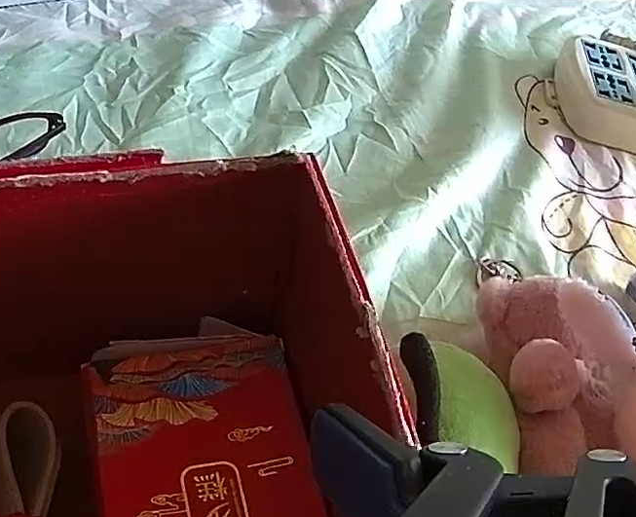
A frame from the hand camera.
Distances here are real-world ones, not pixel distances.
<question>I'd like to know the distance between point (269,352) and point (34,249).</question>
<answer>10.5 centimeters.</answer>
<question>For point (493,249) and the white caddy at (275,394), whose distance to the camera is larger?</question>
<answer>This image doesn't seem to have a white caddy in it.</answer>
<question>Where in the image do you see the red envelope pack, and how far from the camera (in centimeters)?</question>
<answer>(210,478), 26.2 centimeters</answer>
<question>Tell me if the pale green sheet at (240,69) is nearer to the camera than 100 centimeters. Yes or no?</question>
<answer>Yes.</answer>
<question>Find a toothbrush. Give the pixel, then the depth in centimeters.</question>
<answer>I don't see a toothbrush.</answer>
